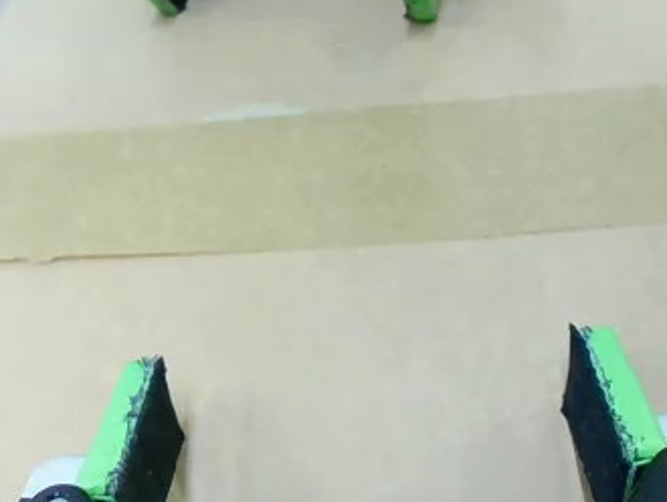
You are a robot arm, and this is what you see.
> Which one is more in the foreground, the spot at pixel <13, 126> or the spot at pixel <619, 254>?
the spot at pixel <619, 254>
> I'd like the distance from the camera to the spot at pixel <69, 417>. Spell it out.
one hundred sixty-three millimetres
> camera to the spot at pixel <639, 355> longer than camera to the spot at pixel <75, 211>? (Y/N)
N
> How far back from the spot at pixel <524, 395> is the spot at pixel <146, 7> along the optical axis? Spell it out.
one hundred millimetres
